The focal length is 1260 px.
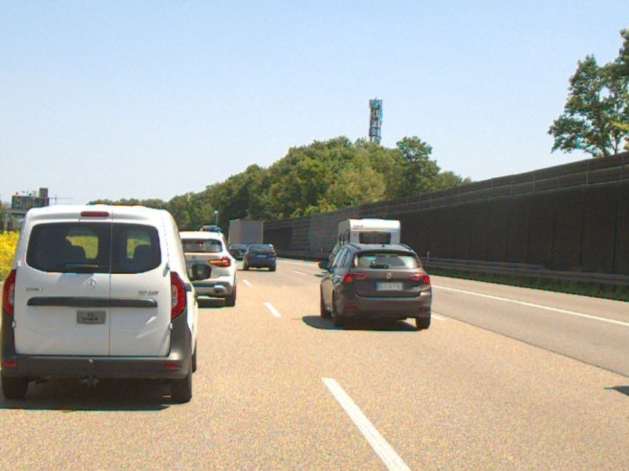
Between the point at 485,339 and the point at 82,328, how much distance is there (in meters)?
11.4

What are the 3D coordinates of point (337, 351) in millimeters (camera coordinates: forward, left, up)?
(18166, -330, -1586)

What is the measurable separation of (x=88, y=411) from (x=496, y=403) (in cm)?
403

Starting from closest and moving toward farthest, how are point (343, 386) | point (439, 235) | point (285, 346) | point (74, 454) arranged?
point (74, 454) < point (343, 386) < point (285, 346) < point (439, 235)

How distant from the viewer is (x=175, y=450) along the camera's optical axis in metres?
9.37

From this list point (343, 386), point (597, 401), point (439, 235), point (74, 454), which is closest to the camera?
point (74, 454)

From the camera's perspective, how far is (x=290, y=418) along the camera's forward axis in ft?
36.5

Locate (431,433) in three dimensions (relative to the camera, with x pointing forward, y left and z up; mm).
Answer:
(10515, -955, -1558)

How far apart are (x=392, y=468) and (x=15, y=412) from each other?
3.95 m

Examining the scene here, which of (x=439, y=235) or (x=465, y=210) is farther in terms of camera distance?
(x=439, y=235)

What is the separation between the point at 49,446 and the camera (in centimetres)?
942

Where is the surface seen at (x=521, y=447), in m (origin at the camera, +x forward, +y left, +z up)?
(9.94, -1.59, -1.57)

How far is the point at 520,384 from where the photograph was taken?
47.2ft

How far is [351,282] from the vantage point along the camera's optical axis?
2217 cm

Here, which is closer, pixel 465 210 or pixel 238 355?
pixel 238 355

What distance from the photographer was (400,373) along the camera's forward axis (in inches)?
600

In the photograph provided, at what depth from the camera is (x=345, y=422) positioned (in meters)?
11.0

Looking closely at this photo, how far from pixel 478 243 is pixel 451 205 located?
750 cm

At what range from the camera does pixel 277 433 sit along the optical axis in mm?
10342

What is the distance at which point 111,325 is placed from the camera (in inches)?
417

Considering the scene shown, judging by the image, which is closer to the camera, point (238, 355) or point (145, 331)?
point (145, 331)

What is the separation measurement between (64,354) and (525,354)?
939 cm

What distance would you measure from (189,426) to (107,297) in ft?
4.08
